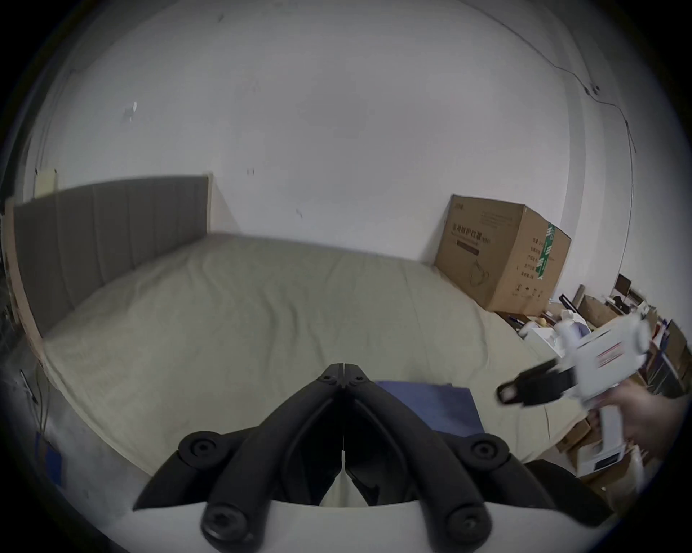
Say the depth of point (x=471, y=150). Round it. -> The camera is separated from point (x=471, y=150) by 1.03 metres.
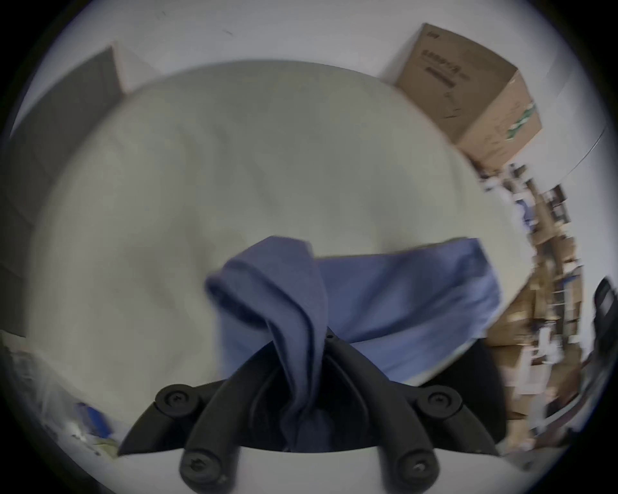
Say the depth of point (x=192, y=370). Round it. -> The camera is separated from point (x=192, y=370) by 0.14 metres.
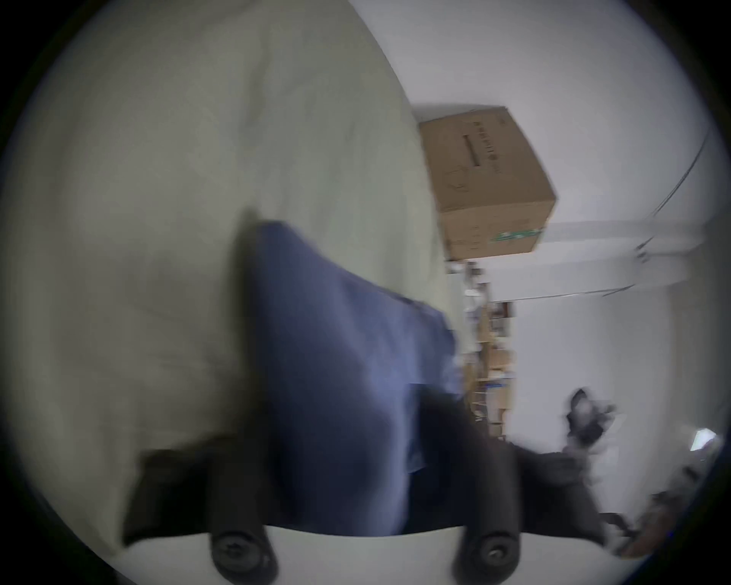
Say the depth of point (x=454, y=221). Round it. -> The camera is separated from point (x=454, y=221) by 0.79 metres.
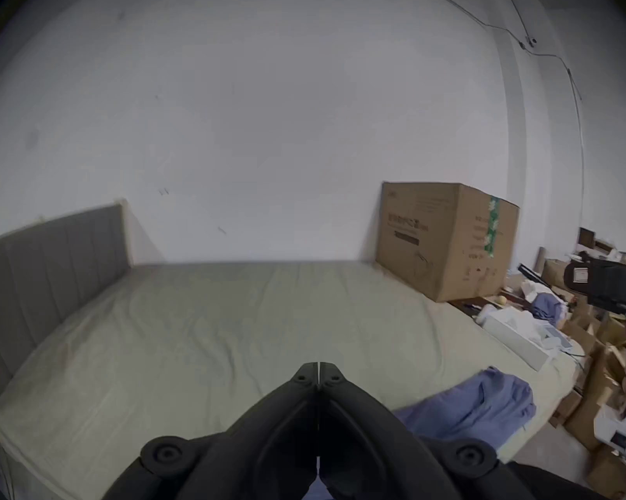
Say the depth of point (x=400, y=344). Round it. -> The camera is separated from point (x=400, y=344) by 0.54 metres.
